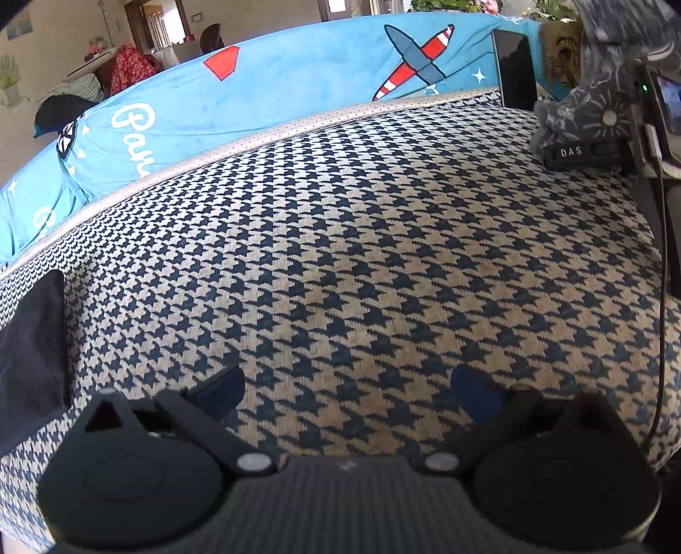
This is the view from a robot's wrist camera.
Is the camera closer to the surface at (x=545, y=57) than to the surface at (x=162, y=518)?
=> No.
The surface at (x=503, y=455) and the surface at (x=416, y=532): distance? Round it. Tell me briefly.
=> That's roughly 0.03 m.
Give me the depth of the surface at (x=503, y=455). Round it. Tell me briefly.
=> I'd estimate 0.06 m.
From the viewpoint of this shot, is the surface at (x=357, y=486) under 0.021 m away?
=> No.
